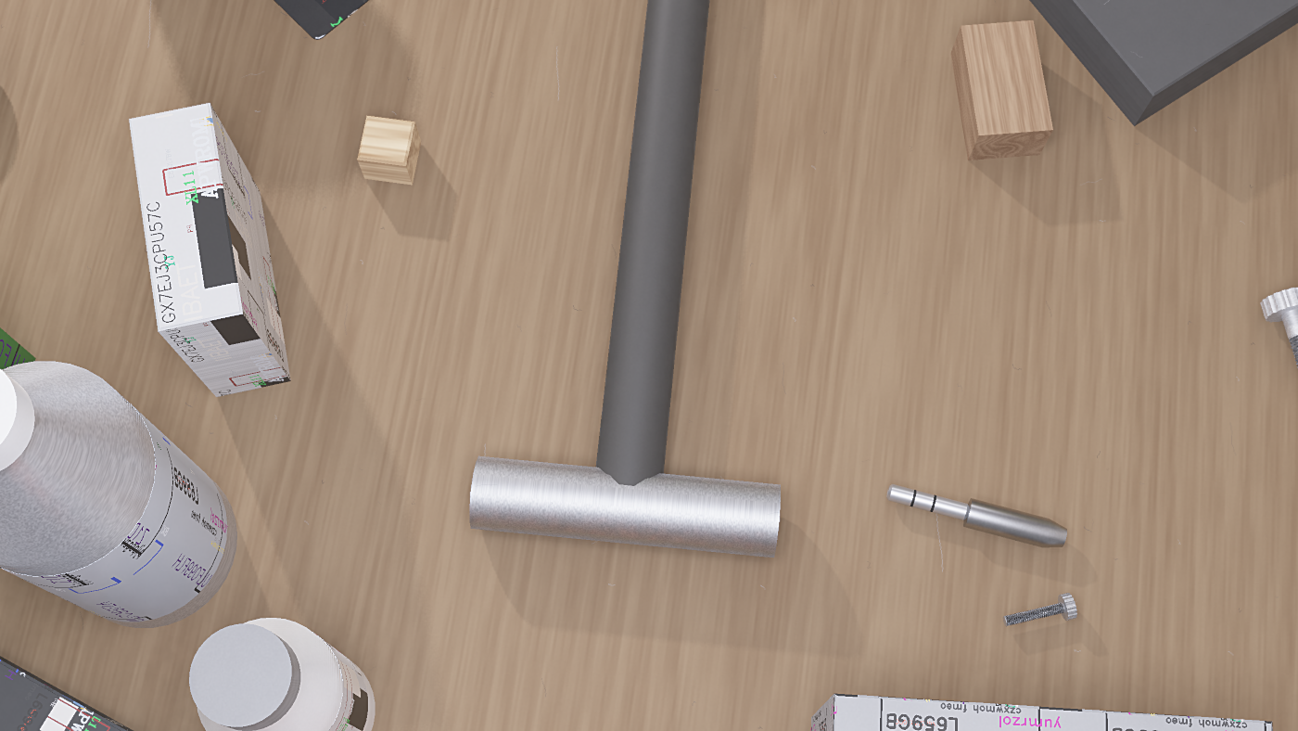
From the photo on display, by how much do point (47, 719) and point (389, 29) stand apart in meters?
0.30

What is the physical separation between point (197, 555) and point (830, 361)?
0.24 meters

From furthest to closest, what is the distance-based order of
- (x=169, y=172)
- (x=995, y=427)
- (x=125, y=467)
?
1. (x=995, y=427)
2. (x=169, y=172)
3. (x=125, y=467)

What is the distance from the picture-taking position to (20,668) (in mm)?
566

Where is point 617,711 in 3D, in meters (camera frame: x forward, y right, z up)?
(0.566, -0.011, -0.123)

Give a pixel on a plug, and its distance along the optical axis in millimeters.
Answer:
(986, 517), 576 millimeters

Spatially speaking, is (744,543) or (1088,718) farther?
(744,543)

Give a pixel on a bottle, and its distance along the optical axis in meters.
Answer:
(277,681), 0.464 meters

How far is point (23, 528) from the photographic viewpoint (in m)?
0.45

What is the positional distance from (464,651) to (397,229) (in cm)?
16.8

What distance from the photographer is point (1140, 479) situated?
0.59m

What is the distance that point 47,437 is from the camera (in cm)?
44.3

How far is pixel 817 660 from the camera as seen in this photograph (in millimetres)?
571

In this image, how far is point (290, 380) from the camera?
60.3 cm

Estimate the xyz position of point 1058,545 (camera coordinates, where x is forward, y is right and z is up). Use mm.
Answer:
(577, 149, -65)

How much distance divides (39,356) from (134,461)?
0.16 m

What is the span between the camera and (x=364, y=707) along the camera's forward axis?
1.786 feet

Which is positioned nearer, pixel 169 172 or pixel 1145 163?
pixel 169 172

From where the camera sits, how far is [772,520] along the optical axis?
1.838ft
